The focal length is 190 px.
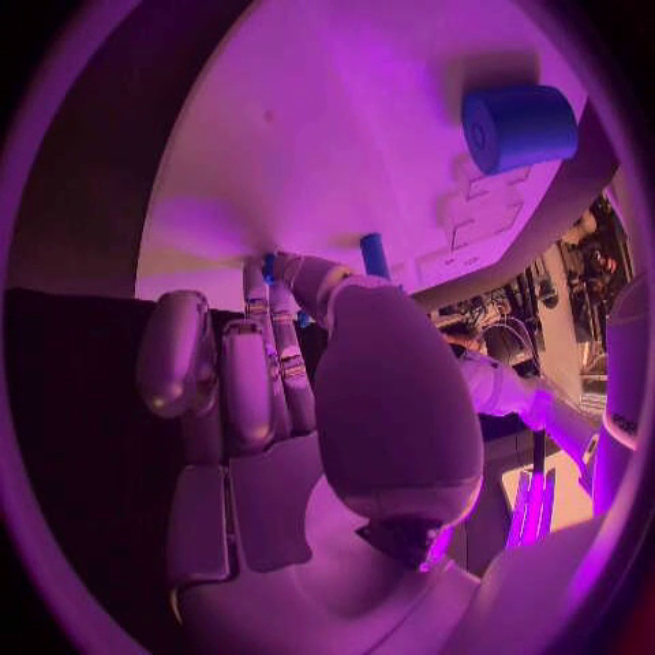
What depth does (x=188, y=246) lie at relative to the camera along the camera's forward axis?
9.3 cm

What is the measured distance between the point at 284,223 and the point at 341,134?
0.054 m

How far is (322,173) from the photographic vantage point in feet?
0.256

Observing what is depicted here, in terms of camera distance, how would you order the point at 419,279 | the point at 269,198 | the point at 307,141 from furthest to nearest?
the point at 419,279 → the point at 269,198 → the point at 307,141

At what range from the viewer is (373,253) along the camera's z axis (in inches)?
4.73

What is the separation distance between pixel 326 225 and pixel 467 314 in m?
1.785

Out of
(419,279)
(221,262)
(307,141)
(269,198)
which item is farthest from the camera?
(419,279)

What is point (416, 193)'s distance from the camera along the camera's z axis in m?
0.100

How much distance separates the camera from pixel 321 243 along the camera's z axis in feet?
0.433

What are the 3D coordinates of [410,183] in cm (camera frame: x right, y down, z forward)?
(5.3, -7.0, 9.2)

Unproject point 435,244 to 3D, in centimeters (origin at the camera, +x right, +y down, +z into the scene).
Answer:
(12.1, -7.0, 16.7)

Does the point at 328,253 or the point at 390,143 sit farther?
the point at 328,253

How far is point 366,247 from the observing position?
0.123 metres

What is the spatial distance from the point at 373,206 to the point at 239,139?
0.085 metres

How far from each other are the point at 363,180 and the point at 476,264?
280 mm

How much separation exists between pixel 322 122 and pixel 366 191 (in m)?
0.048

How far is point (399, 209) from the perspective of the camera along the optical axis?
0.373ft

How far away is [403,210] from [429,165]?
1.44 inches

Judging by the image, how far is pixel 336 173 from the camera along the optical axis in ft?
0.262

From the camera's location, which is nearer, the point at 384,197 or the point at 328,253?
the point at 384,197

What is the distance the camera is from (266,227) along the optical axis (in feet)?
0.332

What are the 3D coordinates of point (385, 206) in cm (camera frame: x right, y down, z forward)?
(4.2, -6.5, 11.0)

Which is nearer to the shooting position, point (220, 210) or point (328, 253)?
point (220, 210)
